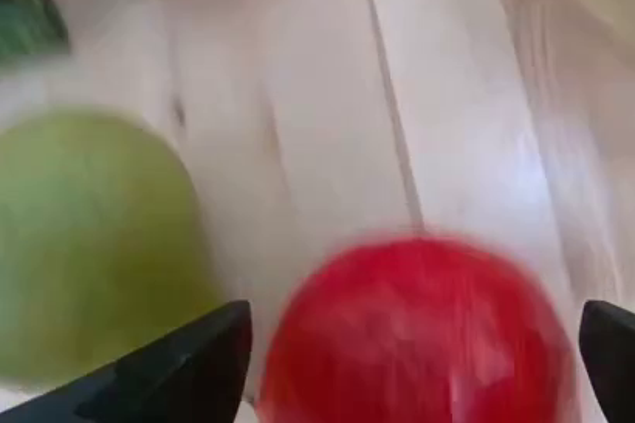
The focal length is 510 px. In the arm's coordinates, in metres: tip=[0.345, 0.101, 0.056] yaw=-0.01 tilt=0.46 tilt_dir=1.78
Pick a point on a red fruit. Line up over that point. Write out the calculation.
Red fruit: at (422, 374)
Going straight down, the gripper lands at: (420, 323)
Offset right in the image ≈ 0.000 m
Offset up in the image ≈ -0.011 m
Image right, in the arm's axes = (cos(yaw), sin(yaw)) = (cos(-0.01), sin(-0.01)) = (1.000, -0.010)
Image up, in the arm's axes = (-sin(yaw), cos(yaw)) = (0.010, 1.000)
Move = offset right × image right + offset up × image up = 0.000 × (1.000, -0.010) + (-0.011) × (0.010, 1.000) = (0.000, -0.011) m
Target = tip + move = (0.345, 0.101) + (0.000, -0.011) = (0.345, 0.090) m
Distance to move = √(0.000² + (-0.011)²) = 0.011 m
Lined up before the move (within 0.02 m)? 0.011 < 0.02, so yes
